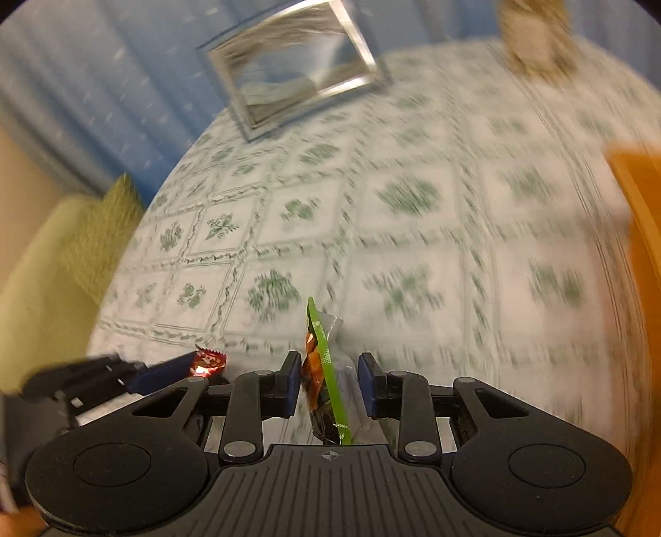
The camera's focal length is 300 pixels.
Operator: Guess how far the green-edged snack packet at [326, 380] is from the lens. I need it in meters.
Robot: Relative to the camera, the green-edged snack packet at [326, 380] sits at a depth of 0.121 meters.
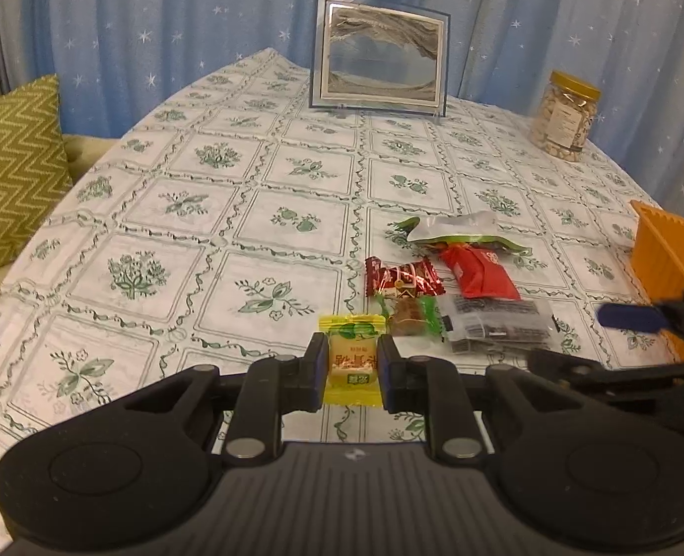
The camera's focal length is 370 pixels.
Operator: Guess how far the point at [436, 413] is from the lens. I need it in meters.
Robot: Relative to the camera, the point at [436, 413] sits at a depth of 0.074 meters.
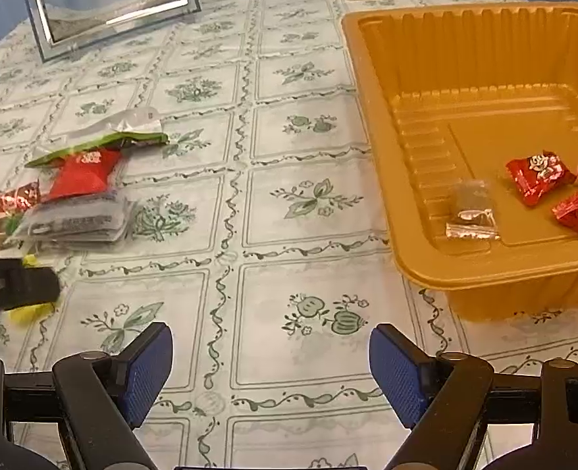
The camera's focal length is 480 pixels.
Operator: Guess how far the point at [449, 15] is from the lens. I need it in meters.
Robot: Relative to the camera, the point at [449, 15] sits at a depth of 0.339 meters.
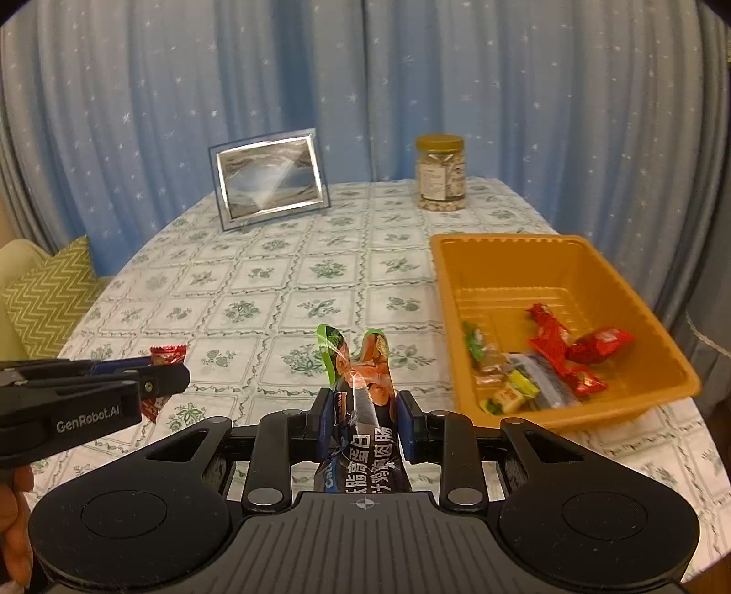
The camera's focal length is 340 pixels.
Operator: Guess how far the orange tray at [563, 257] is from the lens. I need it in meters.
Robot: Relative to the camera, the orange tray at [563, 257] sits at a depth of 0.385 meters.
